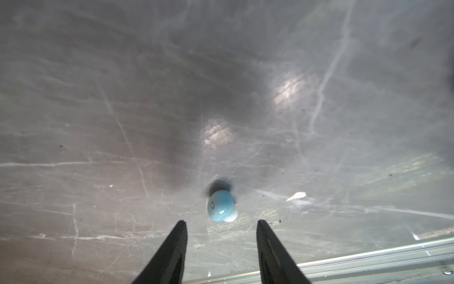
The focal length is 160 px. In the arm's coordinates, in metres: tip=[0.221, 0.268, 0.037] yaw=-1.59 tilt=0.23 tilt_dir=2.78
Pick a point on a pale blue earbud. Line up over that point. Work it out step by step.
Pale blue earbud: at (220, 205)
Going straight down, the gripper lands at: (220, 214)
Offset right in the picture ≈ 0.000 m
Offset up in the picture ≈ 0.005 m
Picture right, in the arm's axes = (cos(yaw), sin(yaw)) = (cos(-1.59), sin(-1.59)) = (-0.019, -1.000)
Picture up, in the arm's axes = (-sin(yaw), cos(yaw)) = (1.000, -0.019)
Move = offset right × picture right + offset up × picture up = 0.000 × (-0.019, -1.000) + 0.005 × (1.000, -0.019) = (0.005, 0.000) m
Goal = tip + move = (0.221, 0.268) + (0.005, 0.000) = (0.226, 0.268) m
Distance to move = √(0.005² + 0.000²) = 0.005 m
Lined up to begin with (within 0.02 m)? 0.005 < 0.02, so yes
